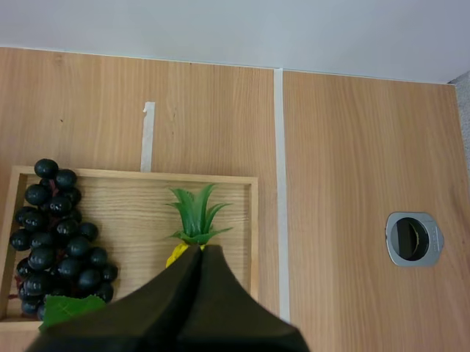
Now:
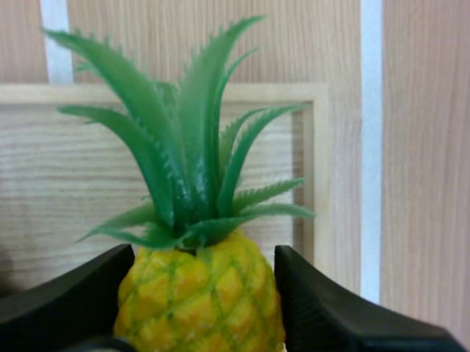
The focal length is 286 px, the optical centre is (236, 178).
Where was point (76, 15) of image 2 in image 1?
[156, 144]
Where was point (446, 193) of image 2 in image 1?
[320, 230]
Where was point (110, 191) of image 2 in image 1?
[162, 218]
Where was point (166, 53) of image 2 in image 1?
[191, 161]
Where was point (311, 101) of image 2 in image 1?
[250, 184]
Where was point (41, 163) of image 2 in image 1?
[134, 204]
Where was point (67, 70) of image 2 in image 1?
[148, 166]
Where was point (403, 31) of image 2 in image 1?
[294, 156]
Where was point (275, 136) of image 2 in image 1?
[236, 198]
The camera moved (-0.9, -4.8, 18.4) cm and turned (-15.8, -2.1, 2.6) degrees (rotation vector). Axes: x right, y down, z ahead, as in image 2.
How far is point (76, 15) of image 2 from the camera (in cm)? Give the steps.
Match in image 1: (156, 144)
Lens distortion: small
Corrected for the turn = (156, 144) rotated by (15.8, 2.1, -2.6) degrees = (158, 64)
Disparity in x = 158 - 76 = 82 px
Pixels from centre = 158 - 236 = -78 px
Depth = (focal length * move right - pixels from centre * move ahead) / disparity = (286 * (-0.9) - (-78) * 18.4) / 82 = (-257.4 - (-1435.2)) / 82 = 1177.8 / 82 = 14.4 cm
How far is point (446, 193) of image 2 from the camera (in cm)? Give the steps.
Match in image 1: (320, 230)
Lens distortion: small
Corrected for the turn = (320, 230) rotated by (15.8, 2.1, -2.6) degrees = (331, 147)
Disparity in x = 331 - 446 = -115 px
Pixels from centre = 331 - 236 = 95 px
Depth = (focal length * move right - pixels from centre * move ahead) / disparity = (286 * (-0.9) - 95 * 18.4) / (-115) = (-257.4 - 1748) / (-115) = -2005.4 / (-115) = 17.4 cm
